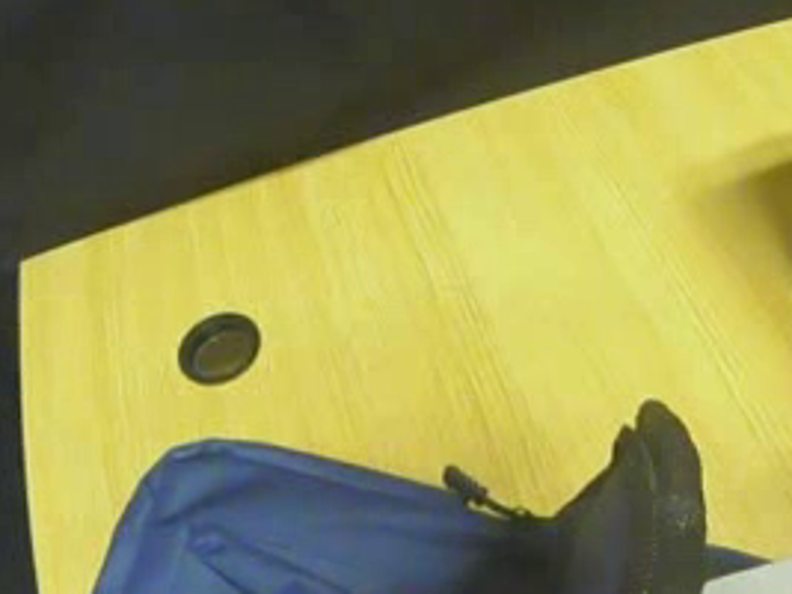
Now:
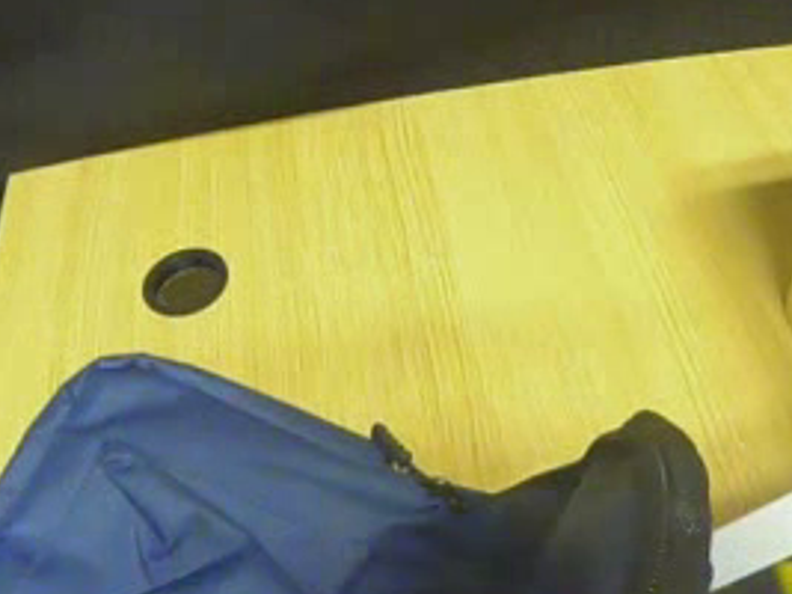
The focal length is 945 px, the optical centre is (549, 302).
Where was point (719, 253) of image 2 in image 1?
[734, 246]
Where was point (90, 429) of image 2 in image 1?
[174, 518]
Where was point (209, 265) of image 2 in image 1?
[239, 328]
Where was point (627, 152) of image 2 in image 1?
[628, 157]
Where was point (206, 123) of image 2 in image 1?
[208, 185]
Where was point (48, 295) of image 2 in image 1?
[85, 378]
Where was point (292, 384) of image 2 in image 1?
[346, 437]
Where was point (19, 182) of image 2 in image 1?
[31, 269]
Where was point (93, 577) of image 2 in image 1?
out of view
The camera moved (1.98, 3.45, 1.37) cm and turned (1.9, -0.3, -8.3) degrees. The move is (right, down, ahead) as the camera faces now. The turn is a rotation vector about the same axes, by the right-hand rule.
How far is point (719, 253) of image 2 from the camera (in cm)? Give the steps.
In image 1: (734, 246)
Lens distortion: too large to triangulate
Estimated depth ≈ 59.9 cm
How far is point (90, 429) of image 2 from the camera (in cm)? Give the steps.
In image 1: (174, 518)
Lens distortion: too large to triangulate
Estimated depth ≈ 37.8 cm
